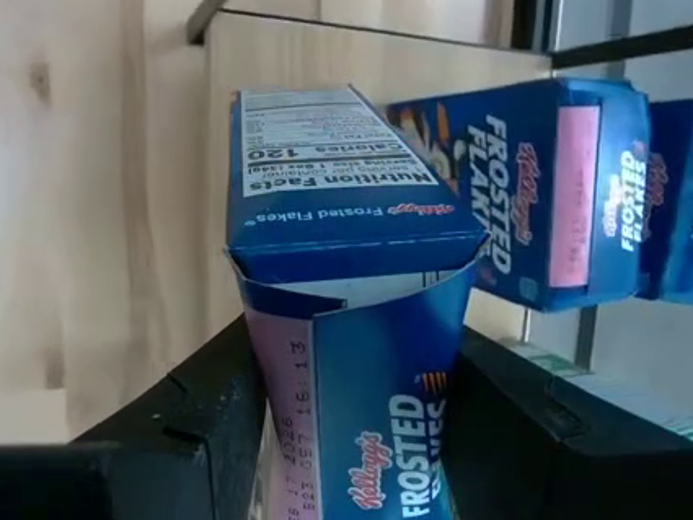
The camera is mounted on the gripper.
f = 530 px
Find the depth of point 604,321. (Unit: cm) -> 178.1 cm.
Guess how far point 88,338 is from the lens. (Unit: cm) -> 26.8 cm.
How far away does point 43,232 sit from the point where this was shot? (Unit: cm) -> 24.8 cm.
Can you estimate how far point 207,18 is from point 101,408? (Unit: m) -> 0.206 m.
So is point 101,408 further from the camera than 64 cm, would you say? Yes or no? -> No.
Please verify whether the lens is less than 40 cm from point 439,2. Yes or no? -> Yes.
